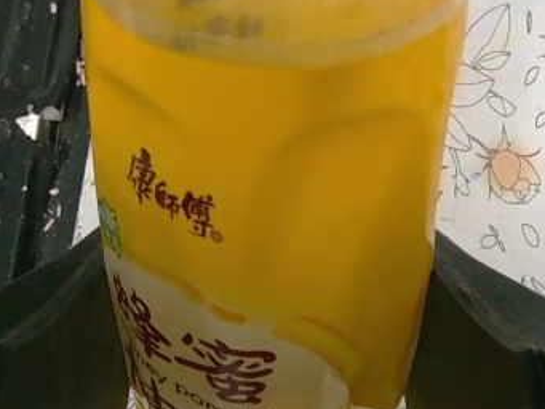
Measured from the camera, the spot at pixel (48, 232) is 9.8 inches away.
Taking depth into account, the spot at pixel (48, 232) and the spot at pixel (74, 317) are 6.6 inches apart.
Between the spot at pixel (448, 149) and the spot at pixel (74, 317), the one more in the foreground is the spot at pixel (74, 317).
Of the spot at pixel (306, 403) and the spot at pixel (19, 170), the camera is farther from the spot at pixel (19, 170).
In this image, the depth of the spot at pixel (194, 323) is roughly 3.4 inches.
